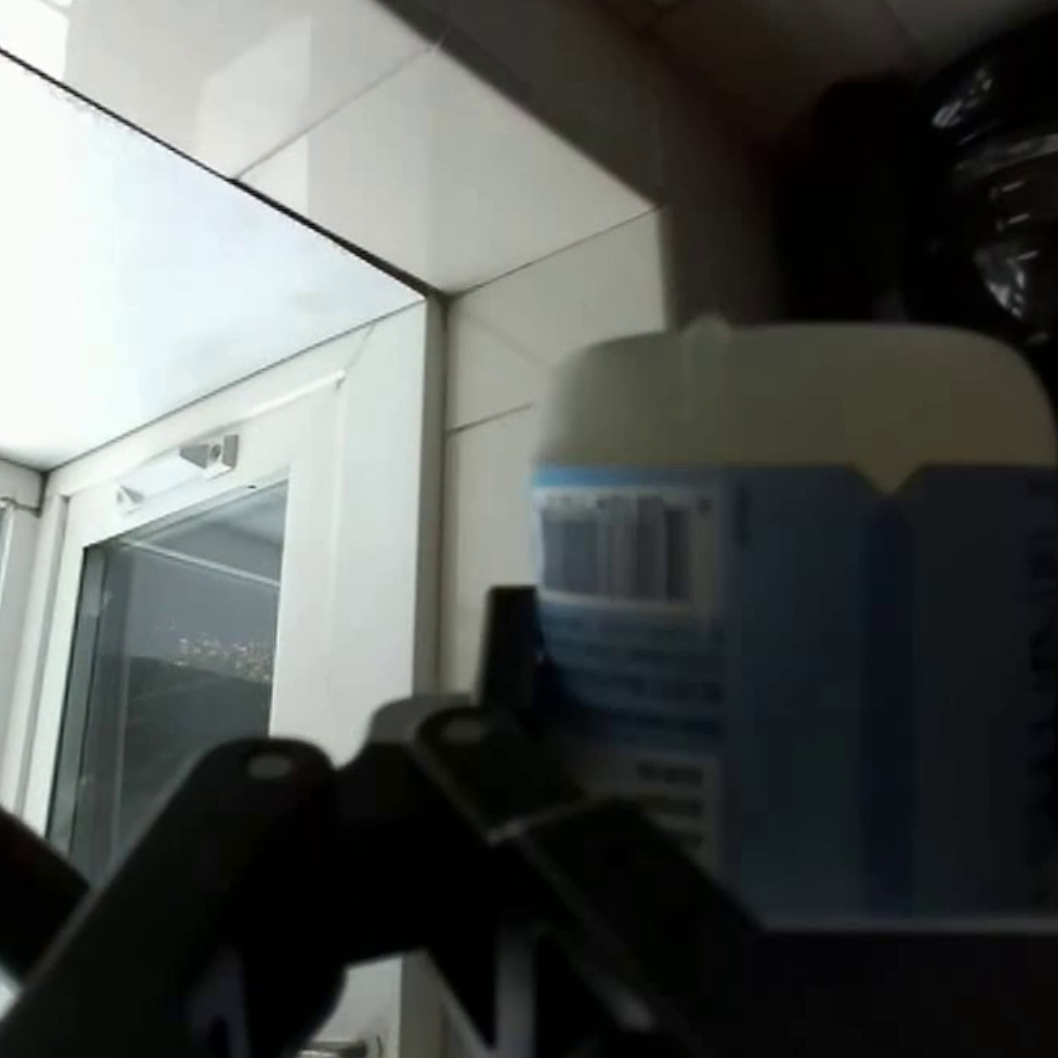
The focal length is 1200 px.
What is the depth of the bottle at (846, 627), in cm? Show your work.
True size ≈ 5.6 cm
Edge pixels: (546, 645), (1048, 615)
Apparent size = sqrt((1048 - 546)^2 + (645 - 615)^2) = 503 px
Depth = focal length * true size / apparent size = 1200 * 5.6 / 503 = 13.4 cm
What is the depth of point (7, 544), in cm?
72.0
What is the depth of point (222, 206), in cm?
47.9
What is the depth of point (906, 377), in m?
0.129
